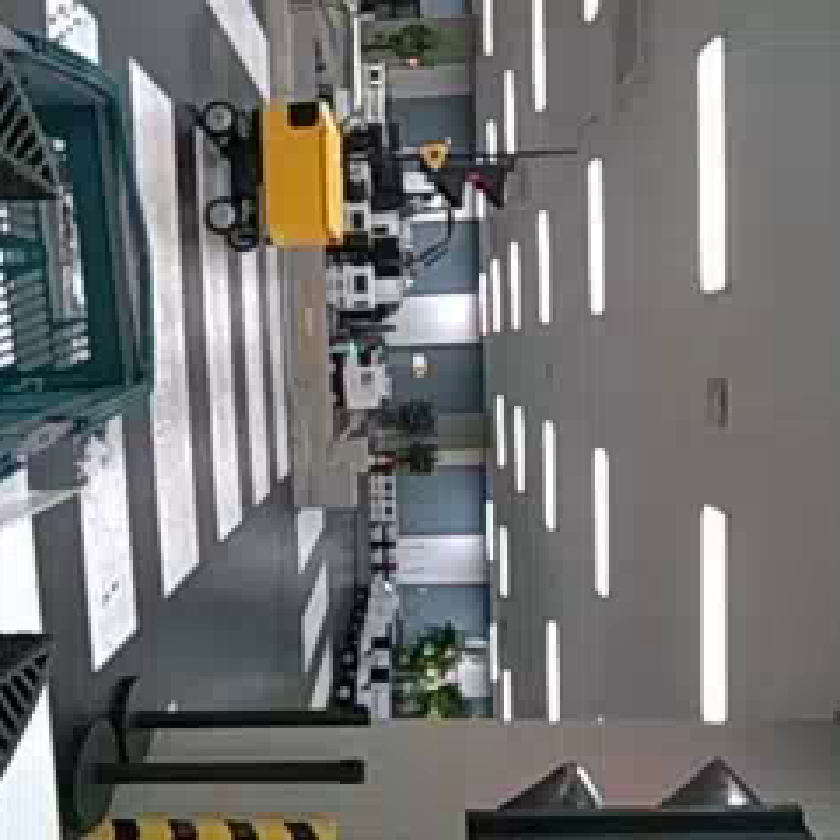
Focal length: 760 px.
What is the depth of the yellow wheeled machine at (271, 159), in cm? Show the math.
True size ≈ 71.1 cm
Edge pixels: (271, 103), (271, 239)
Size in pixels = 239 − 103 = 136 px
Distance from the camera = focal length × true size ÷ size in pixels = 760 × 71.1 ÷ 136 = 397.3 cm
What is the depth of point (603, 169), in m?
5.98
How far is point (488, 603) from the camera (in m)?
12.95
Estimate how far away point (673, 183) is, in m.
4.52
